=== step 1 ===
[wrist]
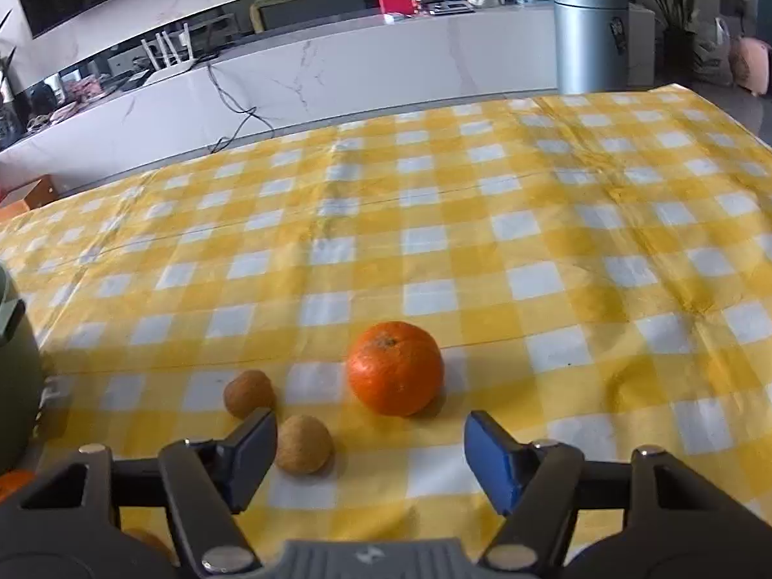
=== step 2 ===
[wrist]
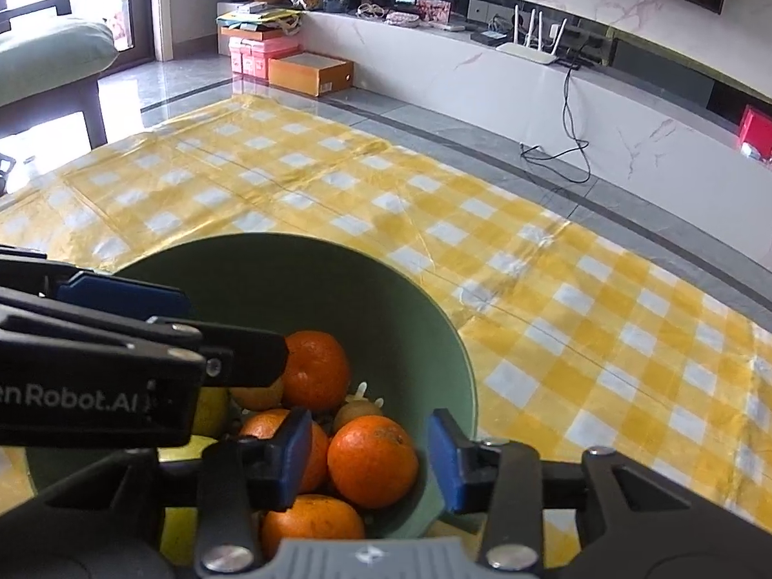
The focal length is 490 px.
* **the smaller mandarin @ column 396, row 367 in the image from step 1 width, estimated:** 4.5 cm.
